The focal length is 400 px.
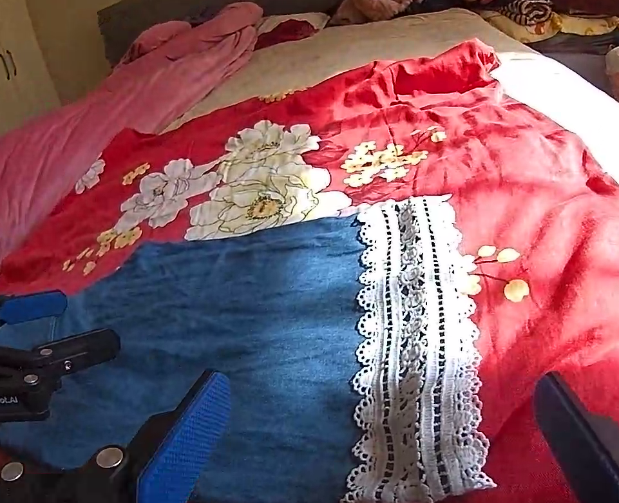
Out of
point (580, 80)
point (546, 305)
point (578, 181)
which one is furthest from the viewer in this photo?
point (580, 80)

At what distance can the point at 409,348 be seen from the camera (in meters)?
0.195

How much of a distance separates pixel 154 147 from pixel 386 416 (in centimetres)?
70.1

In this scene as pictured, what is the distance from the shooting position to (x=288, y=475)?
176 millimetres

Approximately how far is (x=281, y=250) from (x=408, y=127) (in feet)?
0.827

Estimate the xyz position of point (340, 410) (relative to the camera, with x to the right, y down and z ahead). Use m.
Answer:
(0.014, 0.083, 0.195)

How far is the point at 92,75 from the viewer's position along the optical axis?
7.716 ft

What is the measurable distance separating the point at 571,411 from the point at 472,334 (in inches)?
4.61

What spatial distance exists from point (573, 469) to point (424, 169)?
332 millimetres

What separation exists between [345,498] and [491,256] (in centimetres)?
18.3

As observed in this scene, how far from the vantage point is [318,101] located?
22.17 inches

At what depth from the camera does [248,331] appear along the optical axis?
0.260 metres

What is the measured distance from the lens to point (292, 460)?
0.599 ft

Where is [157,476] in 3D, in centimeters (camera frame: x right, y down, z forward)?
(-3.5, 4.7, 7.1)

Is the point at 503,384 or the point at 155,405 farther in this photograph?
the point at 155,405

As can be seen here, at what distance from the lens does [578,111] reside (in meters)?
0.404

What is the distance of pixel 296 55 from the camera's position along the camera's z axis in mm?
1207

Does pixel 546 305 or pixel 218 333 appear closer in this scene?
pixel 546 305

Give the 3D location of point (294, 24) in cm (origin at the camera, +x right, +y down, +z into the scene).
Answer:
(-11.4, -105.8, 163.9)

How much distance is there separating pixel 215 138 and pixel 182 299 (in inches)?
13.57

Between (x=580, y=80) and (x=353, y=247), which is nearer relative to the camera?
(x=353, y=247)

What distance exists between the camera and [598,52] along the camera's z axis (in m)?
1.154

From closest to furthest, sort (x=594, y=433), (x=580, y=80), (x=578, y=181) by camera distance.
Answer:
(x=594, y=433) → (x=578, y=181) → (x=580, y=80)
